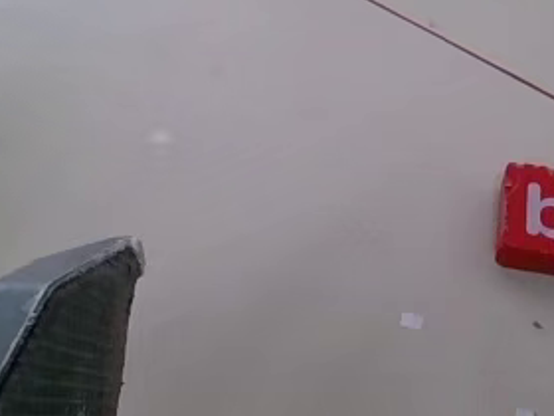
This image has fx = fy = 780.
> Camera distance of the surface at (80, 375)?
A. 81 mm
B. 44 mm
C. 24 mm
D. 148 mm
A
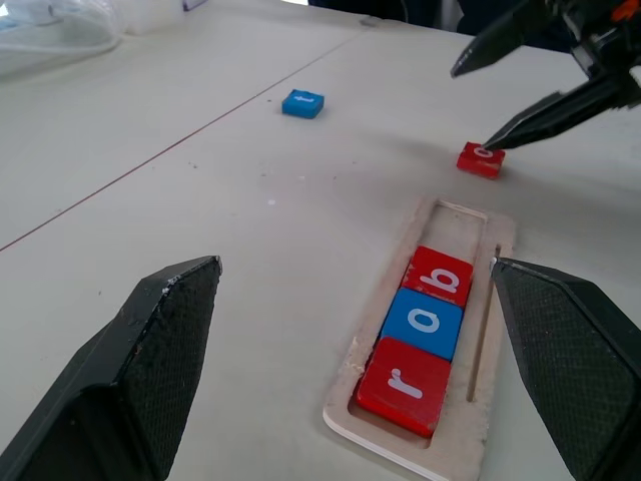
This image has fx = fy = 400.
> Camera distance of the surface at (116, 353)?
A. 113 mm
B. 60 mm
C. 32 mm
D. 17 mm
B
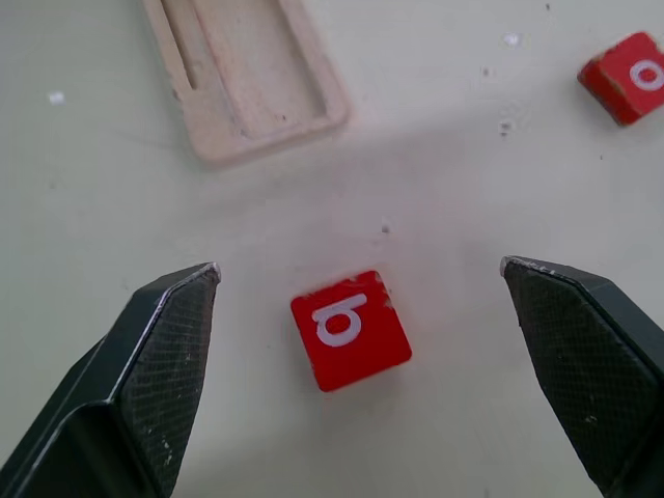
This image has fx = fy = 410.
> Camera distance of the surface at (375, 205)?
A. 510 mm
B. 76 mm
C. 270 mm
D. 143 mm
D
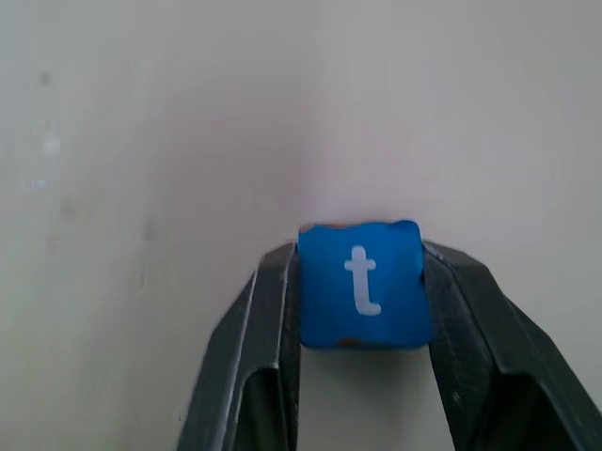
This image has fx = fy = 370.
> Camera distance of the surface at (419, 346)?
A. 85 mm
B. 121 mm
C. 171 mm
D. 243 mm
A
